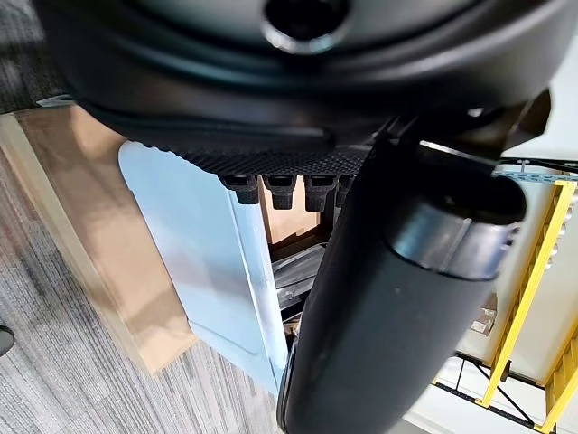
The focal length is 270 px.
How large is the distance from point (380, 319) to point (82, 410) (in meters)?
0.850

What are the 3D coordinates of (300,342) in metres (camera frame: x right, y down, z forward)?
(0.000, 0.035, 0.085)

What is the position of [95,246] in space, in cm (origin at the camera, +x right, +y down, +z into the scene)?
(-35.0, 3.2, 46.6)

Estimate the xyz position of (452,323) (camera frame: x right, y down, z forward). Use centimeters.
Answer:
(3.3, 2.1, 6.0)

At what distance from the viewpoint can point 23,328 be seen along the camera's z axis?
0.501m

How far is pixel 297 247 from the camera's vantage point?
491 mm

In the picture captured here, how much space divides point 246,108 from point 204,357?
0.987 m

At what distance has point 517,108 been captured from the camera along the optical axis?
45 millimetres

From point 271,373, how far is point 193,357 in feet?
1.671

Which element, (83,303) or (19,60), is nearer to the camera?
(19,60)

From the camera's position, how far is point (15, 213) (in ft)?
1.507

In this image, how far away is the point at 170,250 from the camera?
20.04 inches

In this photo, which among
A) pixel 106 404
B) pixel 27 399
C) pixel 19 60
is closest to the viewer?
pixel 19 60

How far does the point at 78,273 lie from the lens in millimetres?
531

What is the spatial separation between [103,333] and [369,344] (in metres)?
0.753

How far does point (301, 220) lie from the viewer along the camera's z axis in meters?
0.500

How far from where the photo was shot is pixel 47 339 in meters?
0.536

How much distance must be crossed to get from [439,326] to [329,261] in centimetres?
2.8

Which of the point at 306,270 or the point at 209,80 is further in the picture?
the point at 306,270

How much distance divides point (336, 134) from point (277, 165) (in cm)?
4.8

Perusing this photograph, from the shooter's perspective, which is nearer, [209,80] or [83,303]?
[209,80]

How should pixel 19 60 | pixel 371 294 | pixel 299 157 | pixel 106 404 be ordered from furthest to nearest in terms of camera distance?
pixel 106 404 → pixel 19 60 → pixel 299 157 → pixel 371 294

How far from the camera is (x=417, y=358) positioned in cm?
6.6
